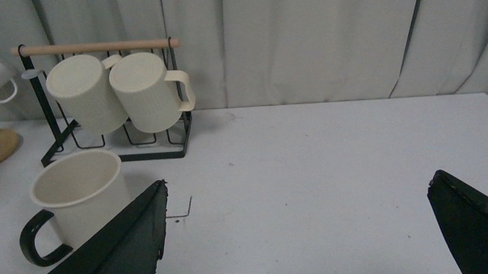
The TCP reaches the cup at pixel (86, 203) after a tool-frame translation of 0.187 m left, 0.180 m down and 0.162 m forward.
